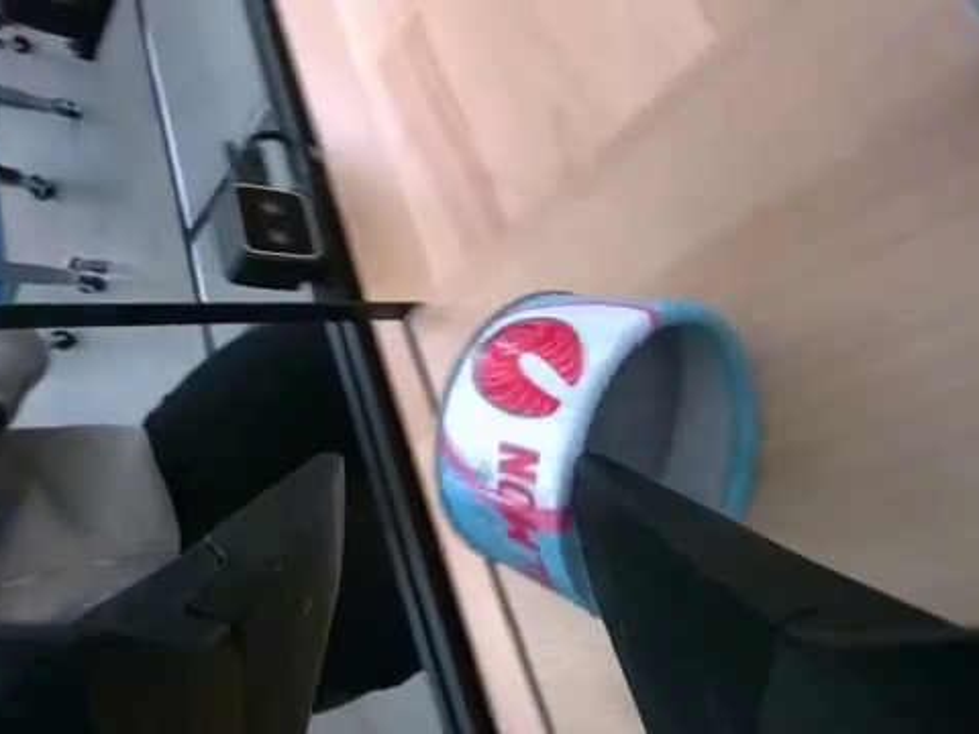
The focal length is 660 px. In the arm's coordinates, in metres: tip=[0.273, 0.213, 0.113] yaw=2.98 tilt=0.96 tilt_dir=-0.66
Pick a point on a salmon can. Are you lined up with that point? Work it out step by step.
Salmon can: pixel (651, 363)
Going straight down, the gripper lands at: (518, 471)
Gap right in the picture ≈ 0.000 m
Gap up in the picture ≈ 0.020 m
Picture right, in the arm's axes = (cos(yaw), sin(yaw)) = (cos(2.98), sin(2.98)) = (-0.987, 0.161)
Picture up, in the arm's axes = (-sin(yaw), cos(yaw)) = (-0.161, -0.987)
Move = gap right * picture right + gap up * picture up = 0.000 * (-0.987, 0.161) + 0.020 * (-0.161, -0.987) = (-0.003, -0.020) m
Target = tip + move = (0.273, 0.213) + (-0.003, -0.020) = (0.270, 0.193) m
Length of the move = sqrt((-0.003)^2 + (-0.020)^2) = 0.02022 m
Lined up (within 0.02 m)? 0.02022 >= 0.02, so no
